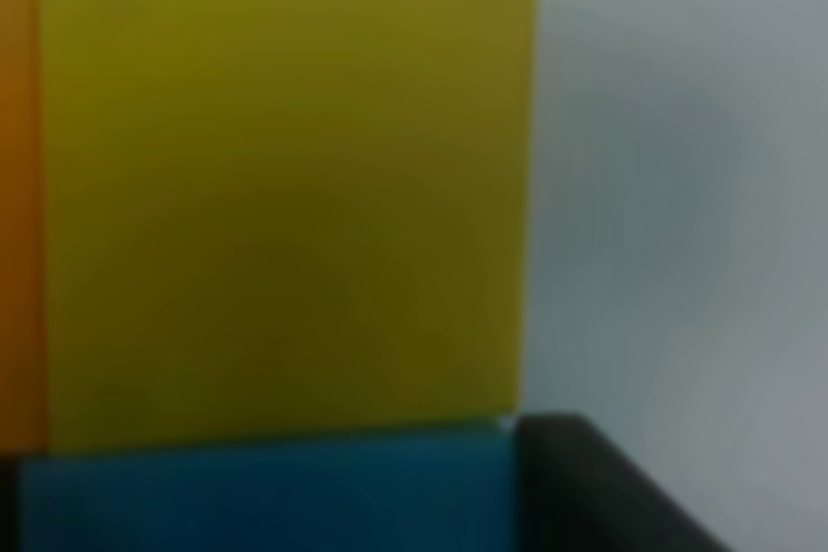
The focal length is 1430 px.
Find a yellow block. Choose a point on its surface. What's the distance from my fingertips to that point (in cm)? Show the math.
Where the fingertips would meet: at (232, 496), depth ~ 12.0 cm
Yellow block: at (288, 126), depth ~ 11.2 cm
Ahead = object depth - fingertip depth = 11.2 - 12.0 = -0.8 cm
Right of the fingertips ~ 0.4 cm
Down from the fingertips ~ -3.1 cm
Total distance = sqrt(ahead**2 + right**2 + down**2) = sqrt((-0.8)**2 + 0.4**2 + (-3.1)**2) = 3.2 cm
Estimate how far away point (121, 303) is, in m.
0.111
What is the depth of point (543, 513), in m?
0.121
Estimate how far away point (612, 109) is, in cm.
15.8
